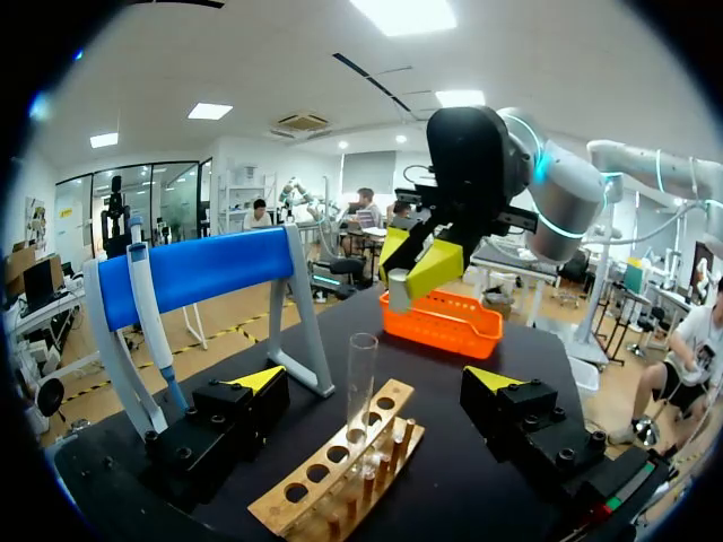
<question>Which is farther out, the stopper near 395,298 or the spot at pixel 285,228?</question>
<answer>the spot at pixel 285,228</answer>
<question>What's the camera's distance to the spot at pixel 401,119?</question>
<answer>3.26 m</answer>
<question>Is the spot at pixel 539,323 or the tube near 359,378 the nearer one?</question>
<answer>the tube near 359,378</answer>
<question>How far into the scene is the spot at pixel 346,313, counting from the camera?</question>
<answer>0.68 m</answer>
